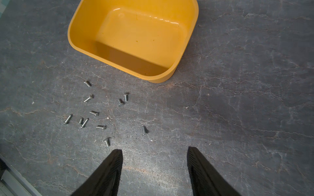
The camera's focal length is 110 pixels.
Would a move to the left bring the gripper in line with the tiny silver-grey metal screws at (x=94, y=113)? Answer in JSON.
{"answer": true}
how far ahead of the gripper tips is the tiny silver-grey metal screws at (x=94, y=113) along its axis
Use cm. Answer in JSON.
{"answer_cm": 14.7}
